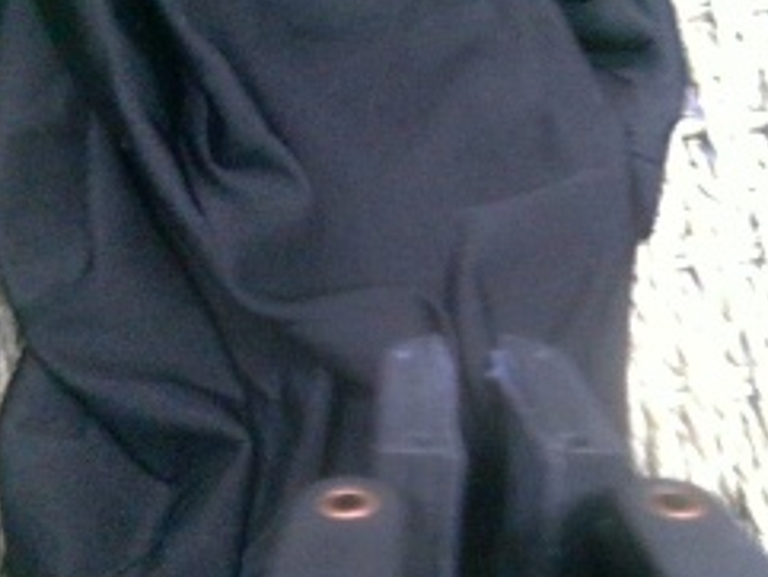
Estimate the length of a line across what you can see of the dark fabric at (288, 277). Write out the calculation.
Real size ≈ 8.9 cm
Edge pixels: (11, 300), (633, 250)
Size in pixels = √((633 - 11)² + (300 - 250)²) = 624 px
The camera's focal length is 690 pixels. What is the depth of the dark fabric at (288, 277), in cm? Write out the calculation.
Distance from the camera = focal length × real size / size in pixels = 690 × 8.9 / 624 = 9.8 cm
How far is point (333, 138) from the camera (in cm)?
9.8
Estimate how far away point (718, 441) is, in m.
0.116
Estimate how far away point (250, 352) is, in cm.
9.7
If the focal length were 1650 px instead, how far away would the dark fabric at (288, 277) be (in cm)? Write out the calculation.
Distance from the camera = focal length × real size / size in pixels = 1650 × 8.9 / 624 = 23.5 cm
